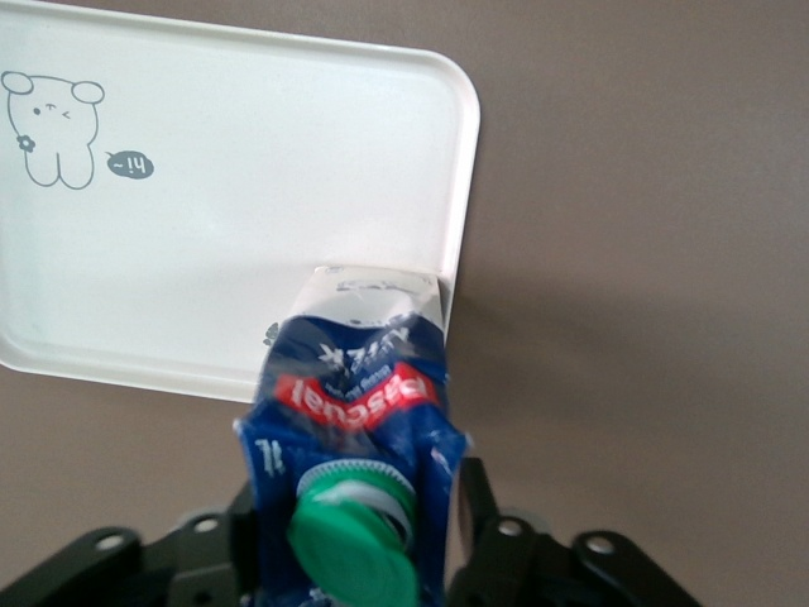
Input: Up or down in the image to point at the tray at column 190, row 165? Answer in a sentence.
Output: To point right at the tray, the image-frame shift for the gripper is up.
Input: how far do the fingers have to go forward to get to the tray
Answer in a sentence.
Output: Only counting the approach direction, the tray is forward of the fingertip plane by 13.8 cm.
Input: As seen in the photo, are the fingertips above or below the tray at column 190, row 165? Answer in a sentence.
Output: In the photo, the fingertips are below the tray at column 190, row 165.
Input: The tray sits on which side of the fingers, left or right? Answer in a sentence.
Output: Compared with the jaws, the tray is off to the left.
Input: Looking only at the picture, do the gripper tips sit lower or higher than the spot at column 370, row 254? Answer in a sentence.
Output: In the picture, the gripper tips appear lower than the spot at column 370, row 254.
